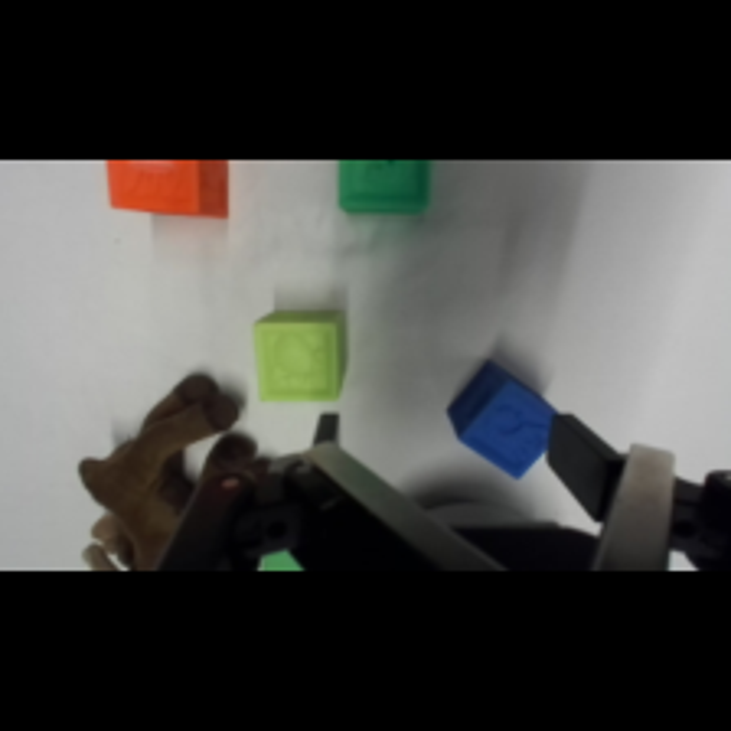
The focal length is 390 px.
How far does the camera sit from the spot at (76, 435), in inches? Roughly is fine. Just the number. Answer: 14
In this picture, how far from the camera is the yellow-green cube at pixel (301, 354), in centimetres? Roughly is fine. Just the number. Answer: 27
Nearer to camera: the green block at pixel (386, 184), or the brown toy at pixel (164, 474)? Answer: green block
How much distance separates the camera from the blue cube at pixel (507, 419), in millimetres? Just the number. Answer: 272
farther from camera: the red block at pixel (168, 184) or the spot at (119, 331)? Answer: spot at (119, 331)
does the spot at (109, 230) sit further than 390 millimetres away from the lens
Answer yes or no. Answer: No.
